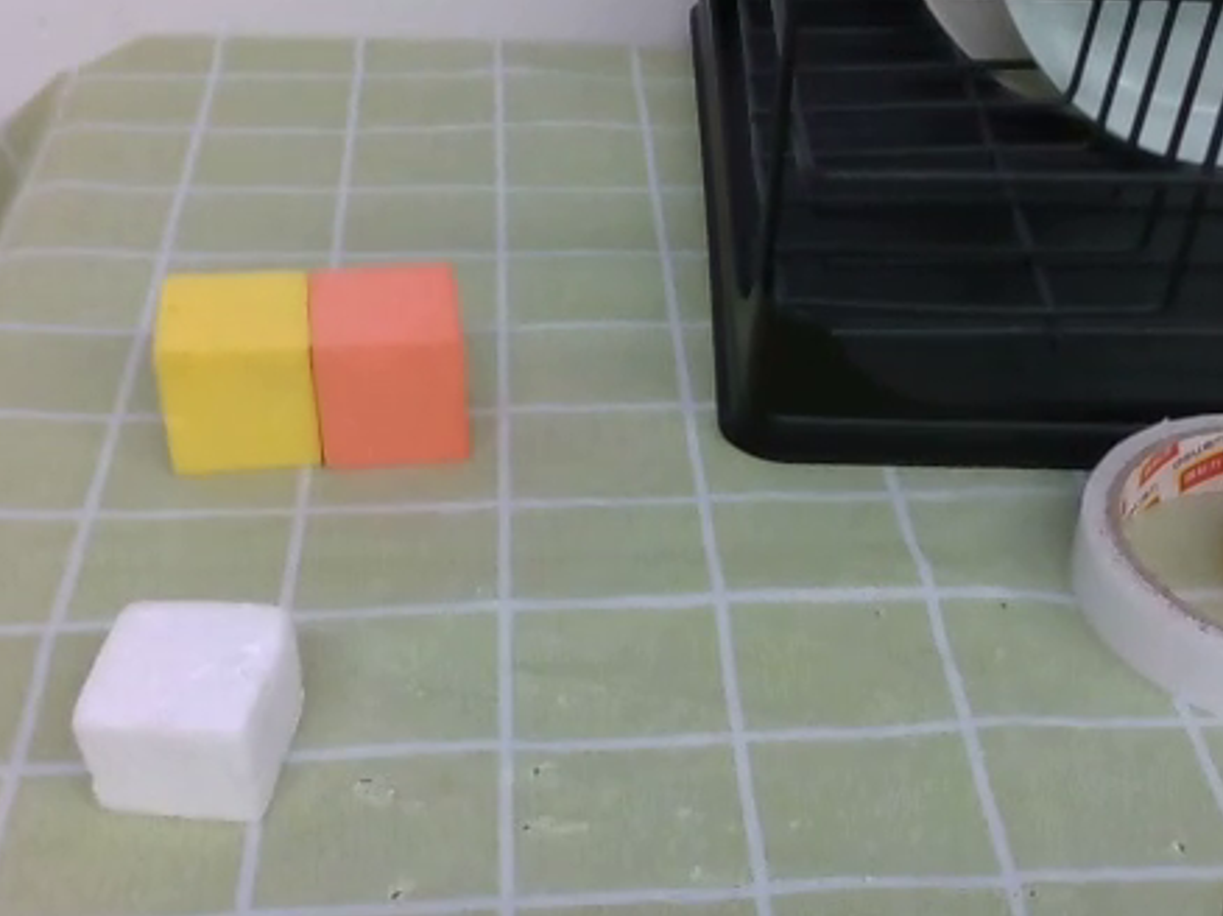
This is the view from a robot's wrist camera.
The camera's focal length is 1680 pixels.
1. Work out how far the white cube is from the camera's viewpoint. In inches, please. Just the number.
13.1
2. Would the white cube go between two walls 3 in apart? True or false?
true
